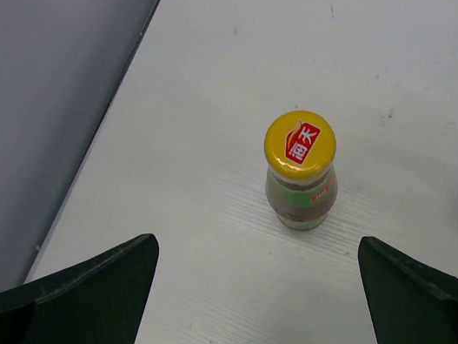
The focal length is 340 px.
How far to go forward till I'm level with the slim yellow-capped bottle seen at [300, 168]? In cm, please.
2.4
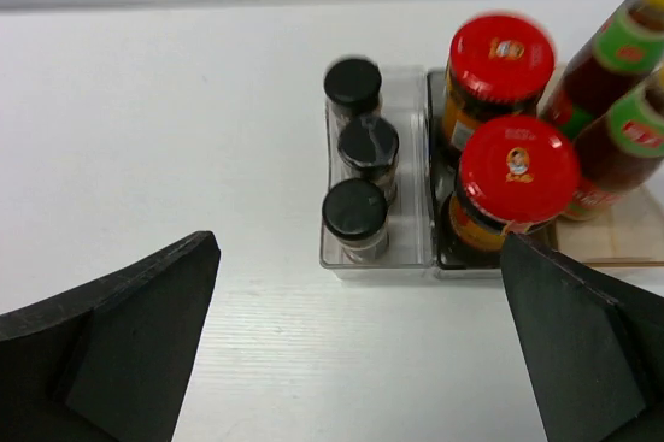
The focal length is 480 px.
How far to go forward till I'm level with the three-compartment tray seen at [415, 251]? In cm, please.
12.7
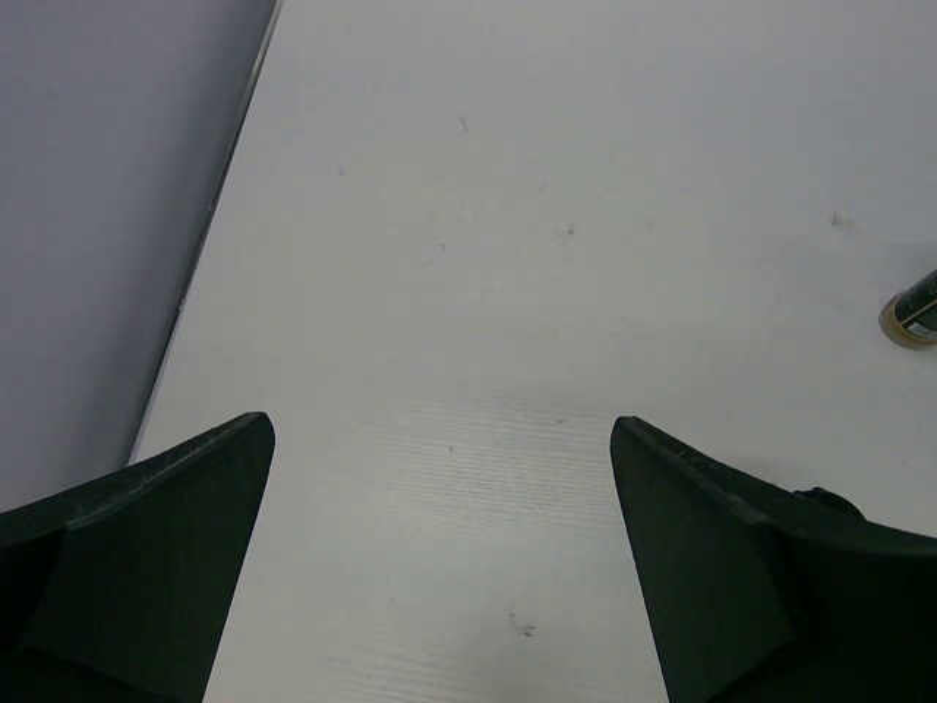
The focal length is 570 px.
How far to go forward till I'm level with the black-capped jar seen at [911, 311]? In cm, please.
16.7
